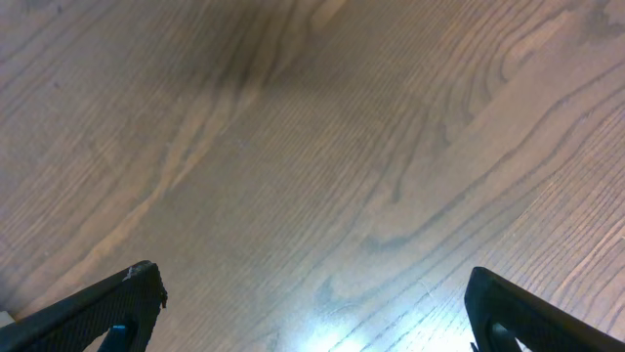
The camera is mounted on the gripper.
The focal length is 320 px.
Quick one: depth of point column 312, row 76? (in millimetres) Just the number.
331

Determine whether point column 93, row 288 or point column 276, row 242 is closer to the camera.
point column 93, row 288

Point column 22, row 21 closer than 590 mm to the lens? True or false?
True.

